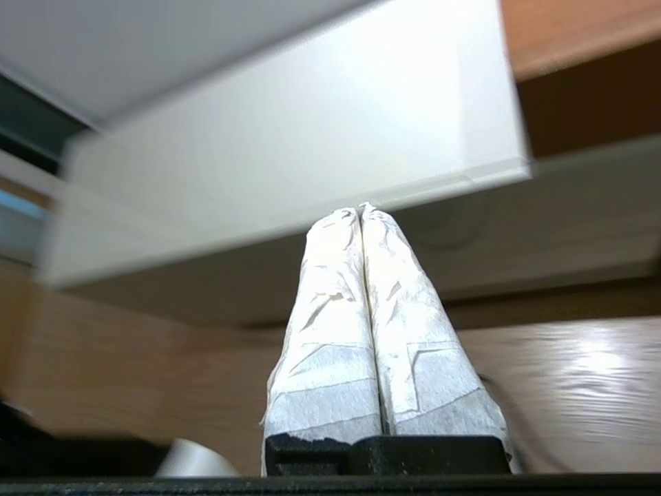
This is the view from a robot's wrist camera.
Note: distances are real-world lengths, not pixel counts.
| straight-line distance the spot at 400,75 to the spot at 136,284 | 652 millimetres. |
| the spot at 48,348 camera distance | 1910 millimetres. |
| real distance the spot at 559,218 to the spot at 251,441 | 1022 millimetres. |
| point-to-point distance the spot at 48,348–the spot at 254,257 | 1652 millimetres. |
